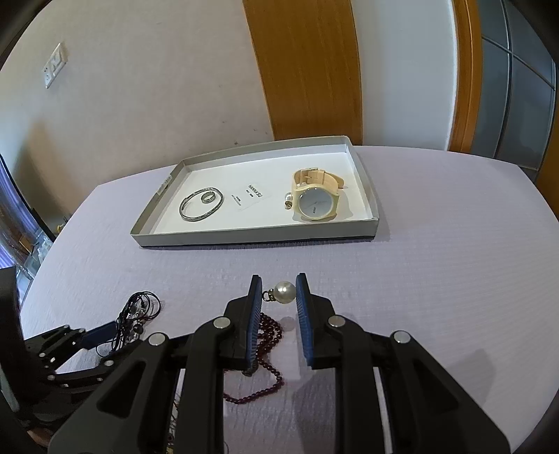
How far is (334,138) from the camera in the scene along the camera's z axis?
0.314m

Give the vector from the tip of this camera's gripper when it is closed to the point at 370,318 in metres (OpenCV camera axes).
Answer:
(0.071, 0.036, 0.022)

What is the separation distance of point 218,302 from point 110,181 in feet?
2.079

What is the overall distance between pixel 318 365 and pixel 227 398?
0.111 metres

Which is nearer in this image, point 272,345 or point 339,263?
point 272,345

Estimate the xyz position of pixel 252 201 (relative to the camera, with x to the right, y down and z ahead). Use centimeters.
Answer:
(-3.6, -3.4, 27.6)

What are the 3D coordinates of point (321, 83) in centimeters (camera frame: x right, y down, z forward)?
(6.8, -23.3, 28.5)

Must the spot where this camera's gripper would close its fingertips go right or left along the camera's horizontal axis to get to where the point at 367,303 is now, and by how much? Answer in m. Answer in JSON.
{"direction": "right", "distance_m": 0.072}

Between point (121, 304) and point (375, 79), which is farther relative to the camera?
point (375, 79)

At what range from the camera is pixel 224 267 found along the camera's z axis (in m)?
0.212

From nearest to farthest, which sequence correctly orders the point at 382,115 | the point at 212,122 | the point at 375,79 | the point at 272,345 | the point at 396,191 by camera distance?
the point at 272,345, the point at 396,191, the point at 375,79, the point at 382,115, the point at 212,122

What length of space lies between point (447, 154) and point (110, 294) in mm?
581

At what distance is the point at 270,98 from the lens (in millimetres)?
319

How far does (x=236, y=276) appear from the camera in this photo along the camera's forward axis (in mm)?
202

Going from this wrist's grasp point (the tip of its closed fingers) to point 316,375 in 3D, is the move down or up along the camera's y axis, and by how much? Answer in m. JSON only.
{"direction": "down", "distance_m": 0.071}

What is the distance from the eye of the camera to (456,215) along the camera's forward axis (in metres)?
0.200

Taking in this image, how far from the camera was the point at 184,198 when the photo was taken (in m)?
0.316

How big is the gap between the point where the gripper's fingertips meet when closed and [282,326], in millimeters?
54

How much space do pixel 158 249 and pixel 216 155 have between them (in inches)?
7.64

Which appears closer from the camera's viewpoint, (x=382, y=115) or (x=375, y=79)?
(x=375, y=79)

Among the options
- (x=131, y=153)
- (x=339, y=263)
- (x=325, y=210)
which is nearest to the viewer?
(x=339, y=263)

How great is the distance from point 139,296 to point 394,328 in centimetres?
25.5

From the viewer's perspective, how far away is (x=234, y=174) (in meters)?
0.333

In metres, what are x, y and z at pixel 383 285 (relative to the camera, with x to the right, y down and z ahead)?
(0.090, 0.050, 0.168)

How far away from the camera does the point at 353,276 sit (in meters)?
0.181

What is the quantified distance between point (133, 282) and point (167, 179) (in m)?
0.182

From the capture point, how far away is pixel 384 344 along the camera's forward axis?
68 millimetres
